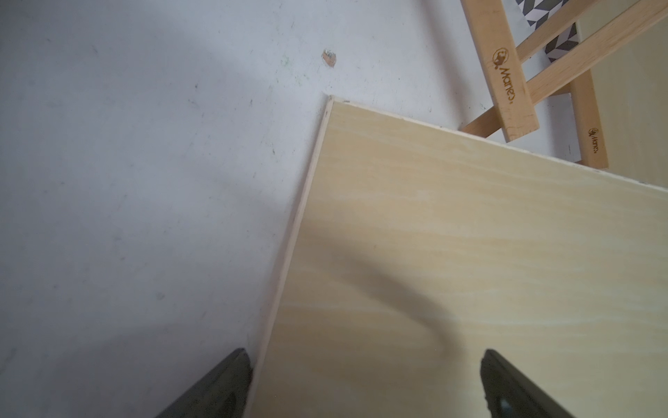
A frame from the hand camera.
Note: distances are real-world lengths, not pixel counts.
The direct distance between pixel (232, 335) and pixel (245, 137) works out to 85 mm.
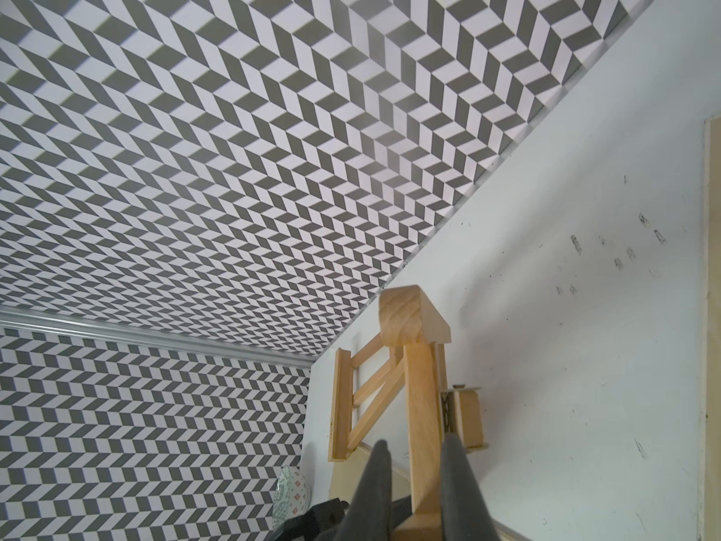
The direct distance between pixel (317, 461) and pixel (31, 183) works out to 632 mm.
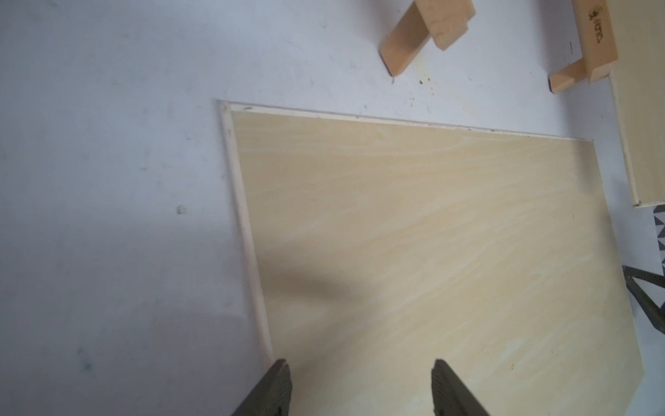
The direct distance between pixel (598, 331) and pixel (308, 272) works out to 354 mm.
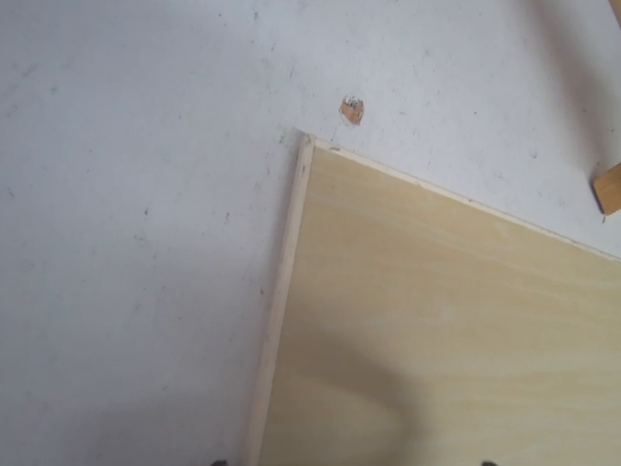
The direct distance between pixel (8, 127) and pixel (545, 86) works out to 234 mm.
